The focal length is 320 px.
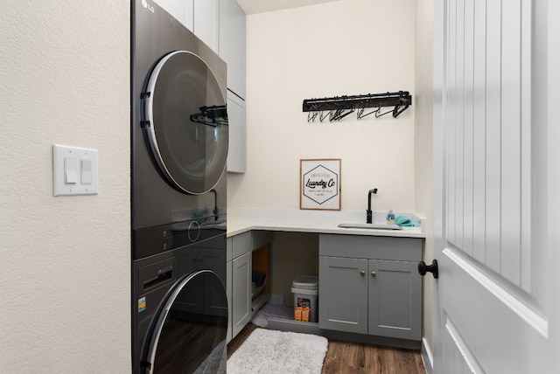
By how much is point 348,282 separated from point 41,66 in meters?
2.18

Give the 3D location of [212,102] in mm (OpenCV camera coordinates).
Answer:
(-300, -374, 1430)

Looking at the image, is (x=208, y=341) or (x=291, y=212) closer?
(x=208, y=341)

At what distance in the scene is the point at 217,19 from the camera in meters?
2.57

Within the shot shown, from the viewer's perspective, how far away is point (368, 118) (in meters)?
2.92

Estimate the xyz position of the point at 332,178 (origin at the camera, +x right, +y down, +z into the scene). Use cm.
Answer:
(50, -8, 302)

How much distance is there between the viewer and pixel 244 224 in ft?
8.80

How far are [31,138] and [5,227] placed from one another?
196mm

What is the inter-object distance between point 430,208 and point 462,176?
1.25 meters

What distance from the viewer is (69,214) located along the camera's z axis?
2.61 ft

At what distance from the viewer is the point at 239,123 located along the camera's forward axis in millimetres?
3113

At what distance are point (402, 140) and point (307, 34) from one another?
1.36 metres

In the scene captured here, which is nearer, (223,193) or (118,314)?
(118,314)

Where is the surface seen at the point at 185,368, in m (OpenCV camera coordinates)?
(-0.36, 0.69, 1.22)

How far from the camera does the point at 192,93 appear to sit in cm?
126

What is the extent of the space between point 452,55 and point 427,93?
1391 mm

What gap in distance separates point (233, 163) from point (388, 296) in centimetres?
171

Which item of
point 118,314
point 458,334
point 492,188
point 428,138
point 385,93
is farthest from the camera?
point 385,93

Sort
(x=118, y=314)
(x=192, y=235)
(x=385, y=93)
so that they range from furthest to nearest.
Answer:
(x=385, y=93) > (x=192, y=235) > (x=118, y=314)

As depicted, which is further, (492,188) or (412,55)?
(412,55)

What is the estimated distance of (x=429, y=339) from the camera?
201 centimetres

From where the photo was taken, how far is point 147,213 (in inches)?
40.9

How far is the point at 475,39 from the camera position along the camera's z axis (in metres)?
0.66
